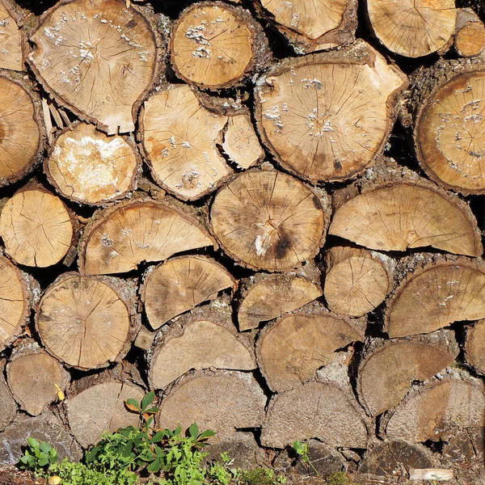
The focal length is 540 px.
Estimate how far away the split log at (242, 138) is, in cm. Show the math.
Edges: (228, 116), (250, 167)
True size ≈ 28.8 cm
Apparent size = √((250 − 228)² + (167 − 116)²) = 56 px
Distance from the camera = focal length × true size / apparent size = 540 × 28.8 / 56 = 277.7 cm
